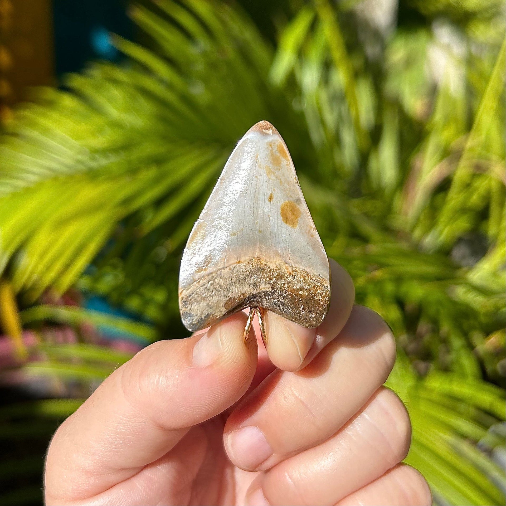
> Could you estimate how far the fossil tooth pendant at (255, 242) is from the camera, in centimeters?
About 17.6 centimeters from the camera.
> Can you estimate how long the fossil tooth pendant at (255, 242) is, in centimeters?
Best guess, 5.3 centimeters.
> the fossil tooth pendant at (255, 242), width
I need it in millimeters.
Something like 33 millimeters.
